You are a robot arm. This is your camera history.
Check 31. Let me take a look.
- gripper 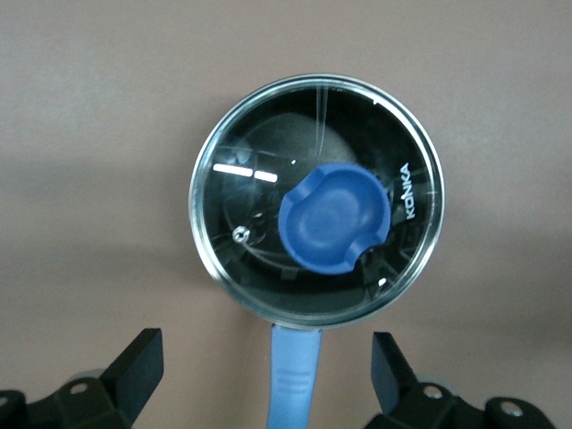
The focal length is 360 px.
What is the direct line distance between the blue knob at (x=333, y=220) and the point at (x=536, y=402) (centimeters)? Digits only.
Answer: 34.8
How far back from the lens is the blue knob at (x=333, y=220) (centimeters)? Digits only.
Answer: 19.1
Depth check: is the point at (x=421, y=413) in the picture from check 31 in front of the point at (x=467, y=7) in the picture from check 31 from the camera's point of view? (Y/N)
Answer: Y
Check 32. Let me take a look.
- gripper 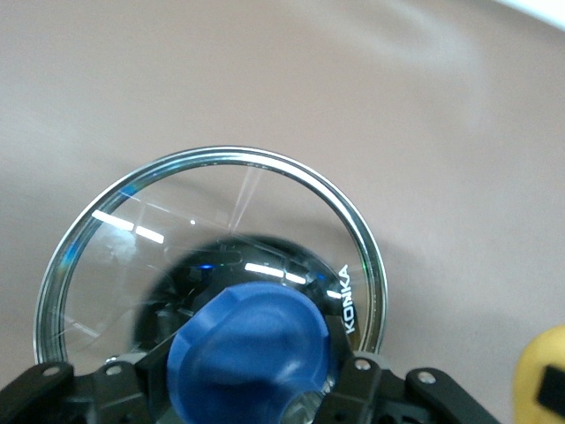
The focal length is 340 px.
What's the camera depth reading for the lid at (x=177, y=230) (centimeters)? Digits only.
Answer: 30.2
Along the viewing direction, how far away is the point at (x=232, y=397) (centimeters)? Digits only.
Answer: 12.2
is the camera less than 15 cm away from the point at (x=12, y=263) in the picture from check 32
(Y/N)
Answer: N
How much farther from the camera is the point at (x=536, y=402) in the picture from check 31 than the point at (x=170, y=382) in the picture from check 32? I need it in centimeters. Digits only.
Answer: 24.7
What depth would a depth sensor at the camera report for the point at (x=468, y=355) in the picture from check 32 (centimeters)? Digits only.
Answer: 36.6
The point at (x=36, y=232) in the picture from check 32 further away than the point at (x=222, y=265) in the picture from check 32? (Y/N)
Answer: Y
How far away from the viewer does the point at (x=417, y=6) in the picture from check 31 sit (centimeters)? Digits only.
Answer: 30.2
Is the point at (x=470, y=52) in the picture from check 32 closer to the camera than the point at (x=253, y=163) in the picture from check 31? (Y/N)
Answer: N
